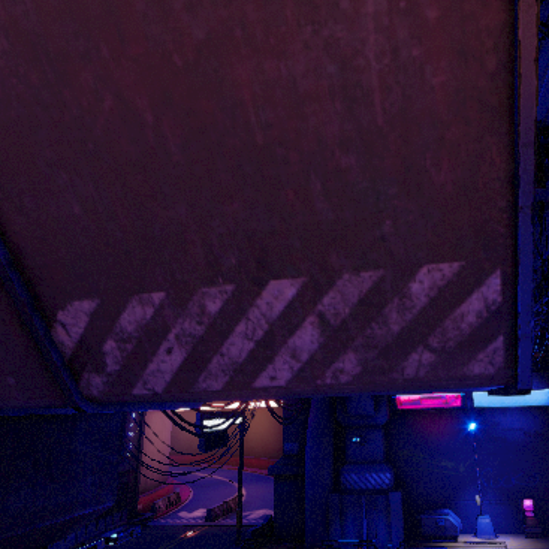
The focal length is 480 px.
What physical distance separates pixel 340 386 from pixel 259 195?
129 cm

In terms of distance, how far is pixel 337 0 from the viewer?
188cm

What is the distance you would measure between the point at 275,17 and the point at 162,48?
1.77 ft

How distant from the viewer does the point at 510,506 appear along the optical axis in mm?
27287

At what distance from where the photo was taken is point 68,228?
110 inches

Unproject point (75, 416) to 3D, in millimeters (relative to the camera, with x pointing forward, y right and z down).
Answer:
(5816, -2162, 1558)

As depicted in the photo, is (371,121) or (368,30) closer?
(368,30)

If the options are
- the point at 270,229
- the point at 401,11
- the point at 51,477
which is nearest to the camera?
the point at 401,11

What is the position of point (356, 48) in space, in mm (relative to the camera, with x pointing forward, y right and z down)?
(1955, 356, -967)

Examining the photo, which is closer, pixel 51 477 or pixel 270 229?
pixel 270 229

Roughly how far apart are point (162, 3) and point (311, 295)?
61.6 inches

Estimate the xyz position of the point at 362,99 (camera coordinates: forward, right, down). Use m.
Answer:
(2.05, 0.40, -0.78)

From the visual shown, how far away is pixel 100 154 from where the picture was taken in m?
2.51

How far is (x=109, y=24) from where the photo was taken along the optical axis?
2.16 m

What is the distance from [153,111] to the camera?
2322 mm

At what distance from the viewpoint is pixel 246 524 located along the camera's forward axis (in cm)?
3460

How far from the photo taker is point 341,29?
1.93m

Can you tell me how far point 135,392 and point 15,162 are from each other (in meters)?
1.59

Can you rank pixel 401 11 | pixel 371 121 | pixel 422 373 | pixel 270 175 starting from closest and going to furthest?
pixel 401 11 → pixel 371 121 → pixel 270 175 → pixel 422 373

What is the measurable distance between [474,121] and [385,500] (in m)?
28.0

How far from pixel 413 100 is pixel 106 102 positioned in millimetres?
1441

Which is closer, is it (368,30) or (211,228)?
(368,30)

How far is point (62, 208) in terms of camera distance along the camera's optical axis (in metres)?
2.73
